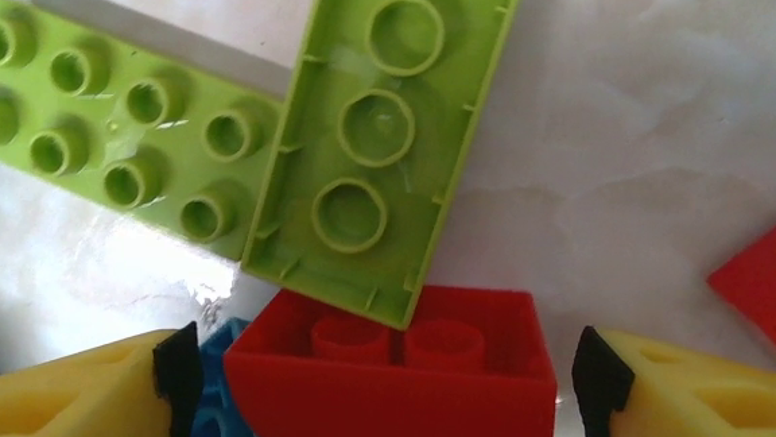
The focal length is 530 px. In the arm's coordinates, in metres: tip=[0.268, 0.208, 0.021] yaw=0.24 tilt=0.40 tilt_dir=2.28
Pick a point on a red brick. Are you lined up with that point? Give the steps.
Red brick: pixel (396, 386)
Where the gripper would land: (386, 355)
Error right in the image ≈ 0.005 m
Error up in the image ≈ 0.004 m
Image right, in the arm's axes = (cos(yaw), sin(yaw)) = (cos(0.24), sin(0.24)) = (0.971, 0.238)
Image up, in the arm's axes = (-sin(yaw), cos(yaw)) = (-0.238, 0.971)
Move = error right * image right + error up * image up = 0.005 * (0.971, 0.238) + 0.004 * (-0.238, 0.971) = (0.004, 0.005) m
New position = tip + move = (0.268, 0.208) + (0.004, 0.005) = (0.272, 0.213) m
Length of the move = sqrt(0.004^2 + 0.005^2) = 0.006 m
Lined up (within 0.02 m)? 0.006 < 0.02, so yes
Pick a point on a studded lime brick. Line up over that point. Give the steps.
Studded lime brick: pixel (107, 130)
Where the gripper would land: (386, 355)
Error right in the image ≈ -0.053 m
Error up in the image ≈ 0.040 m
Image right, in the arm's axes = (cos(yaw), sin(yaw)) = (cos(0.24), sin(0.24)) = (0.971, 0.238)
Image up, in the arm's axes = (-sin(yaw), cos(yaw)) = (-0.238, 0.971)
Move = error right * image right + error up * image up = -0.053 * (0.971, 0.238) + 0.040 * (-0.238, 0.971) = (-0.061, 0.026) m
New position = tip + move = (0.268, 0.208) + (-0.061, 0.026) = (0.207, 0.234) m
Length of the move = sqrt((-0.061)^2 + 0.026^2) = 0.066 m
Lined up before moving (within 0.02 m)? 0.066 >= 0.02, so no
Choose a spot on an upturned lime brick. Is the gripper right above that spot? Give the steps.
Upturned lime brick: pixel (383, 116)
Where the gripper would land: (386, 355)
Error right in the image ≈ -0.001 m
Error up in the image ≈ 0.042 m
Image right, in the arm's axes = (cos(yaw), sin(yaw)) = (cos(0.24), sin(0.24)) = (0.971, 0.238)
Image up, in the arm's axes = (-sin(yaw), cos(yaw)) = (-0.238, 0.971)
Move = error right * image right + error up * image up = -0.001 * (0.971, 0.238) + 0.042 * (-0.238, 0.971) = (-0.011, 0.041) m
New position = tip + move = (0.268, 0.208) + (-0.011, 0.041) = (0.257, 0.249) m
Length of the move = sqrt((-0.011)^2 + 0.041^2) = 0.042 m
Lined up (within 0.02 m)? 0.042 >= 0.02, so no
